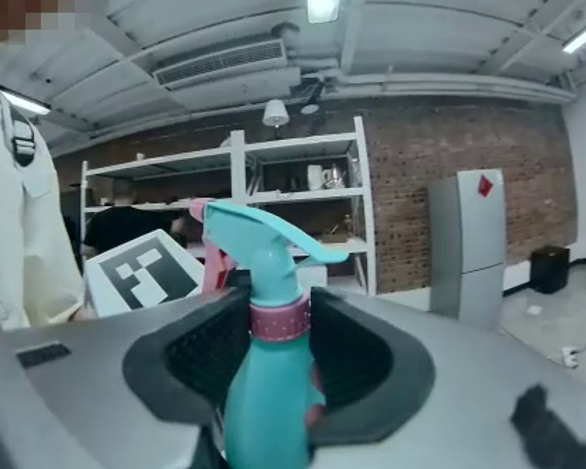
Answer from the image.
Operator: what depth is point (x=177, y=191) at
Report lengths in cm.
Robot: 235.1 cm
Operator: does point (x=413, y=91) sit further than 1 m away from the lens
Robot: yes
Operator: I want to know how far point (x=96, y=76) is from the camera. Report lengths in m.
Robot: 1.371 m
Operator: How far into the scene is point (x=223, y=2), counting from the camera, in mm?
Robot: 955 mm
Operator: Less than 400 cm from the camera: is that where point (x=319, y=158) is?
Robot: yes
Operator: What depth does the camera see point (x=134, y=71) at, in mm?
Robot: 1370 mm
